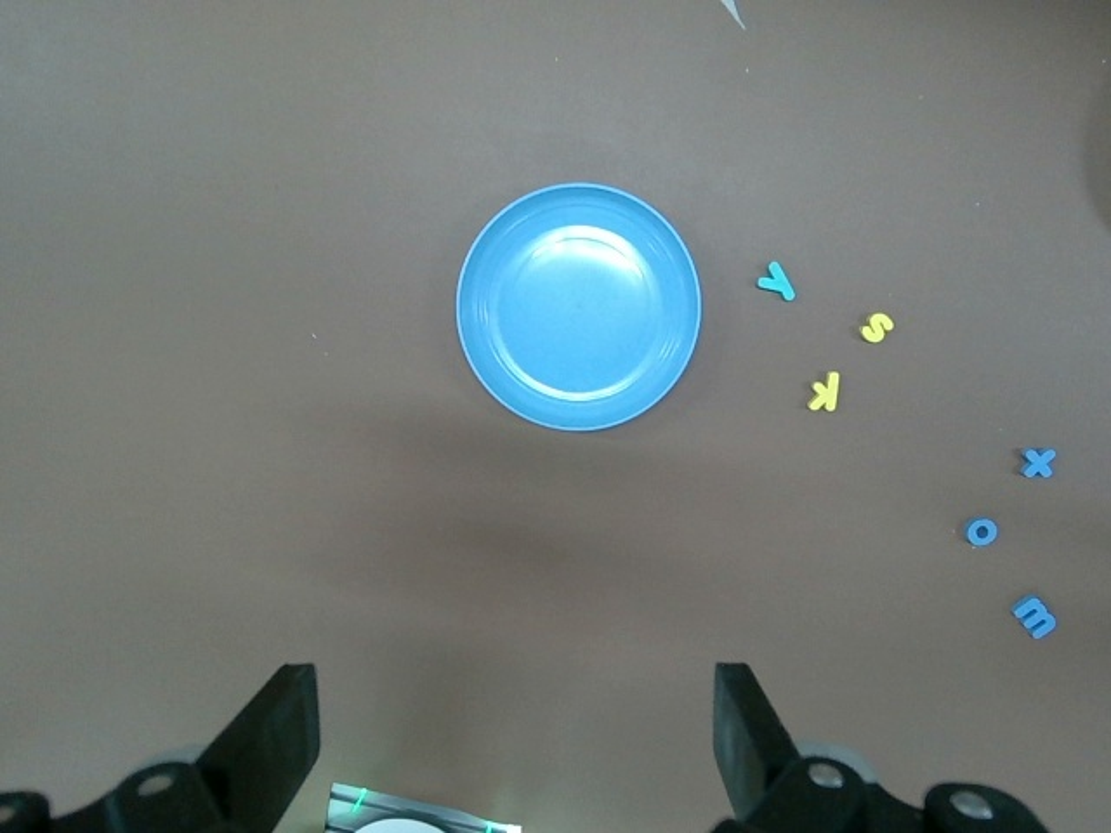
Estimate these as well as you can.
- the blue plate breadth: 0.197 m.
